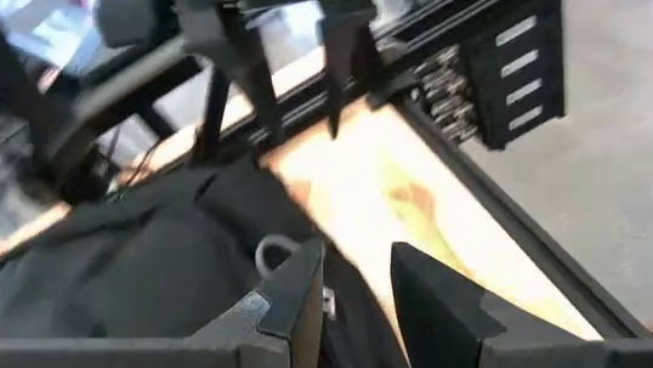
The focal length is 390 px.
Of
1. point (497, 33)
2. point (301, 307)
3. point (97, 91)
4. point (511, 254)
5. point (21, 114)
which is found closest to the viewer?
point (301, 307)

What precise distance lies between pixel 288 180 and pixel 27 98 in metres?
0.260

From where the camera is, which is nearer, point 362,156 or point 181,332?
point 181,332

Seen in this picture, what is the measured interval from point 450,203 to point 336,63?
168 mm

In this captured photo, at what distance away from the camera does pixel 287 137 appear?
0.502 metres

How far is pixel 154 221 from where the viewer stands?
30.2 cm

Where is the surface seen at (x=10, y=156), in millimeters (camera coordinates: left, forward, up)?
(308, 377, 27)

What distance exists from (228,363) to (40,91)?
44.0cm

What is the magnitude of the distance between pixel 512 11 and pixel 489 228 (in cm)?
28.1

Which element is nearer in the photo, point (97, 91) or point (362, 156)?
point (362, 156)

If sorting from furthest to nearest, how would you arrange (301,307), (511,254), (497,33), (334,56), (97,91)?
1. (97,91)
2. (497,33)
3. (511,254)
4. (334,56)
5. (301,307)

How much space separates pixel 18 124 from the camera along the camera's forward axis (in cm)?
35.5

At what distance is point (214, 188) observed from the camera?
12.81 inches

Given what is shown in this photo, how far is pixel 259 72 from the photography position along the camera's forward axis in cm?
22.8

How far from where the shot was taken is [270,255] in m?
0.265

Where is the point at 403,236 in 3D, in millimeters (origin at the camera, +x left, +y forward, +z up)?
(-64, 327, -44)

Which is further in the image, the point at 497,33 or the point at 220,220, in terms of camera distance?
the point at 497,33

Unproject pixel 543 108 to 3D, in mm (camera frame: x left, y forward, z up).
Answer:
(-285, 518, 99)

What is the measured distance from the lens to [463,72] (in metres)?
0.477

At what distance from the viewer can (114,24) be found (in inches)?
8.31

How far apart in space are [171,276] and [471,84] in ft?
1.317

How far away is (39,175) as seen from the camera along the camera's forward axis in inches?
15.30

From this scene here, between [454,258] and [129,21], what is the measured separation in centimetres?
26.0
